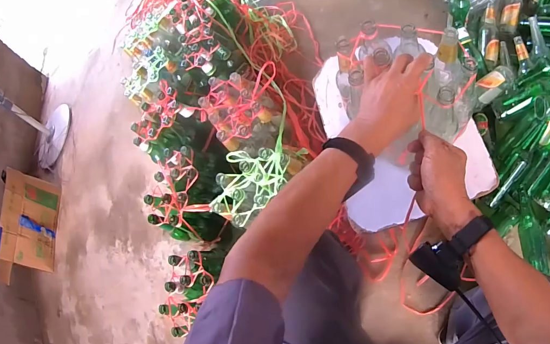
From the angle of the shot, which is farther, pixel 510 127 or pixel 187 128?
pixel 187 128

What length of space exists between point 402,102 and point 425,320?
2.054 ft

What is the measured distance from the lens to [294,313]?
17.59 inches

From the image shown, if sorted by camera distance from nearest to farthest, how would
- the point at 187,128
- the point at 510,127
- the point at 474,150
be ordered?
the point at 474,150 → the point at 510,127 → the point at 187,128

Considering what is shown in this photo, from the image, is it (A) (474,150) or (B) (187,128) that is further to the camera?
(B) (187,128)

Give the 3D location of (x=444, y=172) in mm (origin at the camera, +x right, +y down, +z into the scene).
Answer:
(201, 3, 364)

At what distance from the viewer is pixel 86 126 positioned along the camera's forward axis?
156.6 centimetres

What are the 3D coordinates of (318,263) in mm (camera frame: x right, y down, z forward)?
(57, 130, 462)

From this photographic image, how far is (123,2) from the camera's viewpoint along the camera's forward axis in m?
1.92

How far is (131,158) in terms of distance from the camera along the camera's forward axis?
4.367 feet

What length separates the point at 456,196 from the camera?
34.5 cm

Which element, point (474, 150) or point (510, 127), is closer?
point (474, 150)

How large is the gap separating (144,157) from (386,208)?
0.98m

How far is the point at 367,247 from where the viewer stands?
2.723 ft

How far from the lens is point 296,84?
1.07m

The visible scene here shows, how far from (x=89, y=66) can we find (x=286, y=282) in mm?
2021

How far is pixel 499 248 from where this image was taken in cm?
30.7

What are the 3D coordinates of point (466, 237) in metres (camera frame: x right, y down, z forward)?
(0.209, 0.079, 0.325)

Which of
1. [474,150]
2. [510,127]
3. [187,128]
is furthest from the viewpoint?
[187,128]

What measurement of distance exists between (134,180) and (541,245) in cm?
140.8

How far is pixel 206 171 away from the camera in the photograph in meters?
0.94

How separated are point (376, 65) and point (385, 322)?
0.66 meters

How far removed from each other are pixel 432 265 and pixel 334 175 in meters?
0.16
